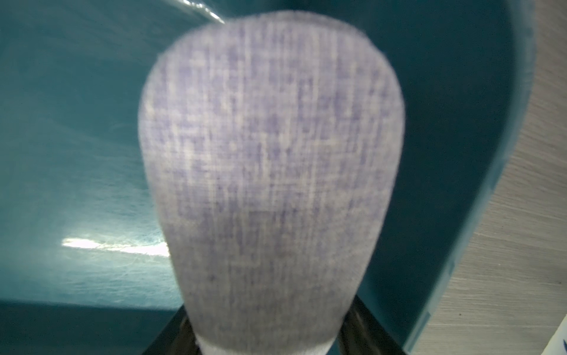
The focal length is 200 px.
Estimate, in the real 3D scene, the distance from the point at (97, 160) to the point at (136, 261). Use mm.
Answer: ~59 mm.
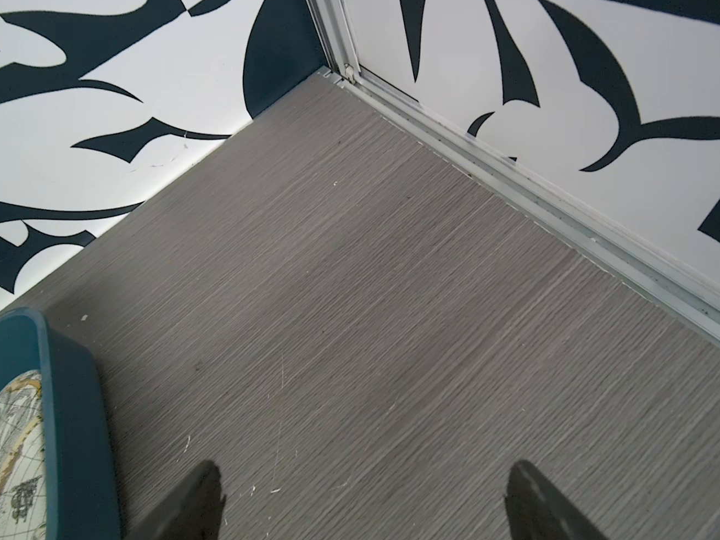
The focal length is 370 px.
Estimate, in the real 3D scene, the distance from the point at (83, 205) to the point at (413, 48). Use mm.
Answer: ~451 mm.
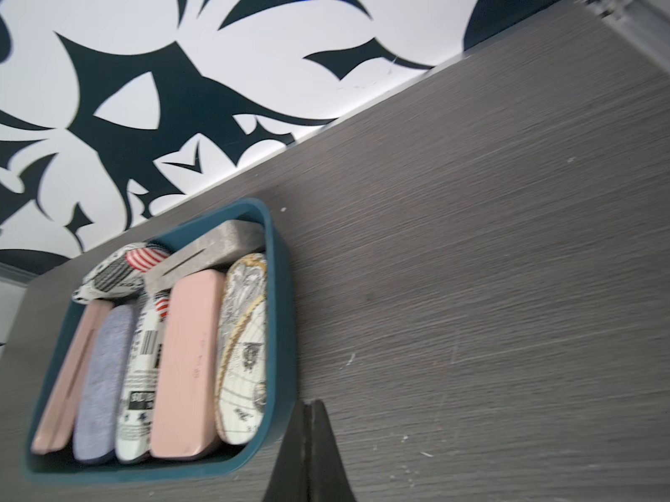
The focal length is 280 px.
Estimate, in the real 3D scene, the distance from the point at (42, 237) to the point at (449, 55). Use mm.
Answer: ~838 mm.
